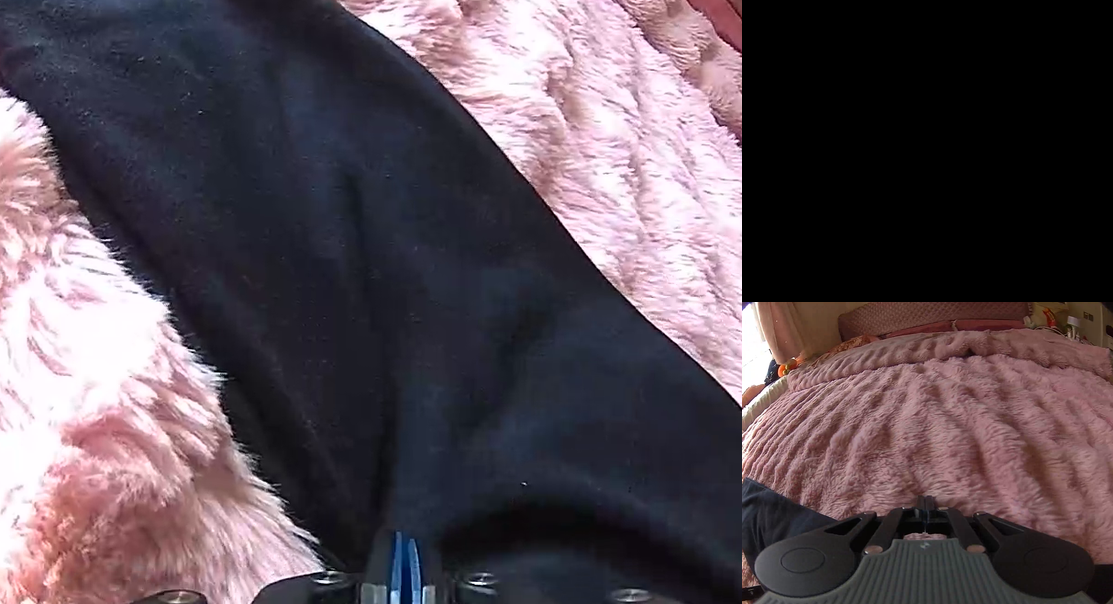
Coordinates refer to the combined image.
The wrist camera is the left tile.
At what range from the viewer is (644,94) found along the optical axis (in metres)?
0.461

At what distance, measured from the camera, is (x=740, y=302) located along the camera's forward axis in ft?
1.139

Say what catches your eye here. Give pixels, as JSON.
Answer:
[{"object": "black pants", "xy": [252, 167]}]

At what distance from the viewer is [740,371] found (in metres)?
0.304

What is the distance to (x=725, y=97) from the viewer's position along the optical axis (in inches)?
26.17
